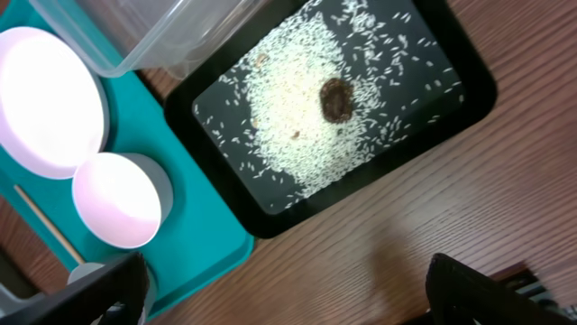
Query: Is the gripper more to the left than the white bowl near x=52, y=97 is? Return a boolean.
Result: false
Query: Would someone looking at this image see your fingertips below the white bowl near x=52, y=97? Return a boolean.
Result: true
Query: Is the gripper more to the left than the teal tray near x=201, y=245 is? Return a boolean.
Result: false
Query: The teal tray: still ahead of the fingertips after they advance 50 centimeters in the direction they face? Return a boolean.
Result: false
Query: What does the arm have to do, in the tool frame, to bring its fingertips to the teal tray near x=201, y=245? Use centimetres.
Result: left: 11.4 centimeters, down: 19.3 centimeters, forward: 23.6 centimeters
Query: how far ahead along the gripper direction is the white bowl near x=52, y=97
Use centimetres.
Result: approx. 29.7 centimeters
